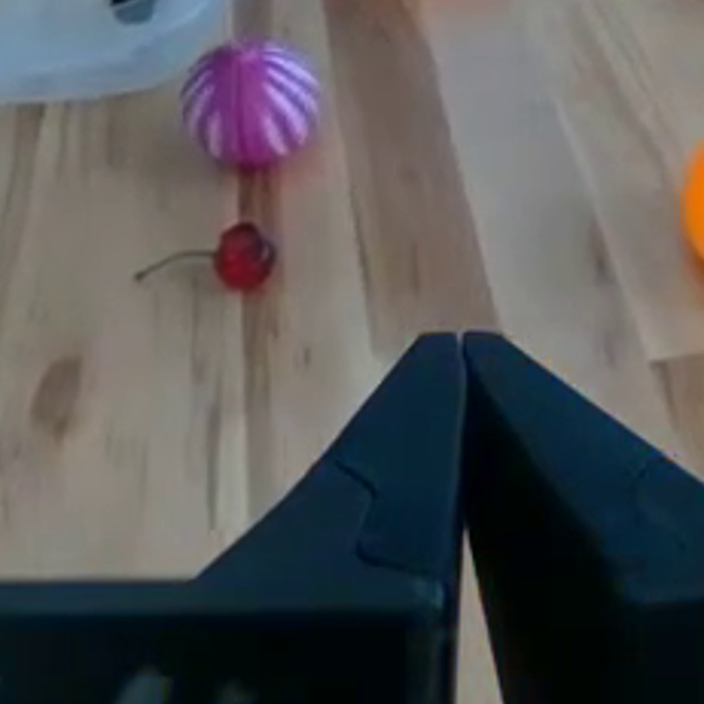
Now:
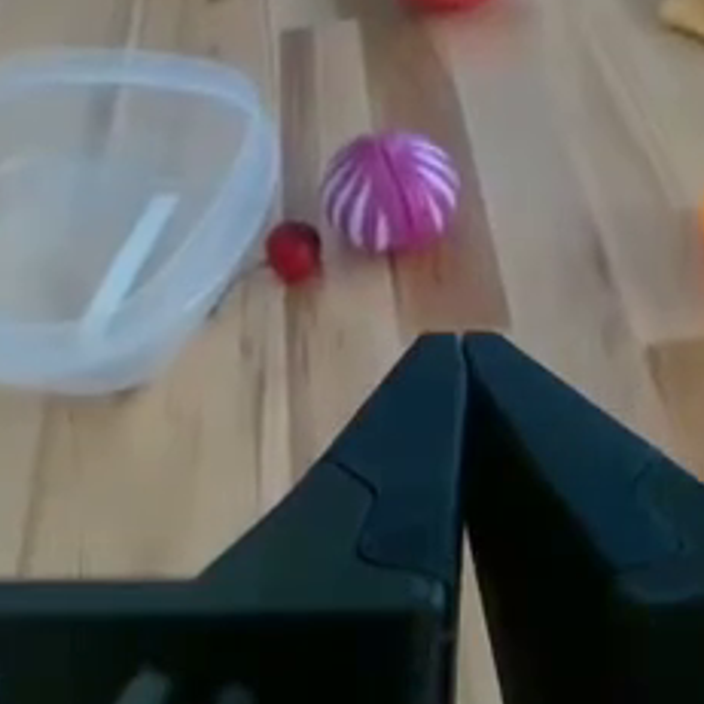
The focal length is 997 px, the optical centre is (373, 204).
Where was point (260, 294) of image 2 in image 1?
[214, 307]
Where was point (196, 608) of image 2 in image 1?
on the gripper
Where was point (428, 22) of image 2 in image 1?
out of view
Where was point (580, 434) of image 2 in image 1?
on the gripper
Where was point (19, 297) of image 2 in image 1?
out of view
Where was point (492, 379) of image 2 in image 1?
on the gripper
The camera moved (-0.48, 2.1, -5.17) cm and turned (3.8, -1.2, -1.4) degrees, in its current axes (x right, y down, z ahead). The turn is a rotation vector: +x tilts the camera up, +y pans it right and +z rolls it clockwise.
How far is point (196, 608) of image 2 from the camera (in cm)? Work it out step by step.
In image 1: it moves with the camera, so can't triangulate
Depth ~ 3.5 cm
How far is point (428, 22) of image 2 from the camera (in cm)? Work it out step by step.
In image 1: out of view, so can't triangulate
Depth ~ 54.3 cm
